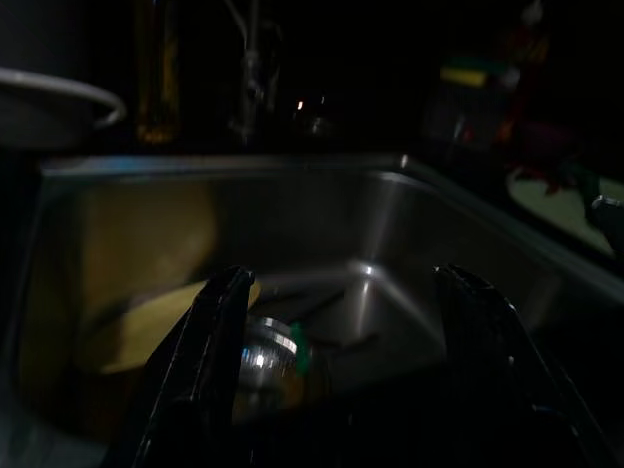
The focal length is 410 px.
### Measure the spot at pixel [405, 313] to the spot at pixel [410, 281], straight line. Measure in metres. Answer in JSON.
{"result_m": 0.049}

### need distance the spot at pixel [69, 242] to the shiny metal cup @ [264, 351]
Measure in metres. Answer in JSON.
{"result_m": 0.227}

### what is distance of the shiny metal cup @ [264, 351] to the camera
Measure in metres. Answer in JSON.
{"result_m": 0.447}

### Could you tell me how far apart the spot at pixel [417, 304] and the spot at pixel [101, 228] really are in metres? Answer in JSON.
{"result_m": 0.422}

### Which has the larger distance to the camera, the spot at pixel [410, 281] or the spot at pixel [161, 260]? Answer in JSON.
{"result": "spot at pixel [410, 281]"}

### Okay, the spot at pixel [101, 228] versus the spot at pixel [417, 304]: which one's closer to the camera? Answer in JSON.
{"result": "spot at pixel [101, 228]"}

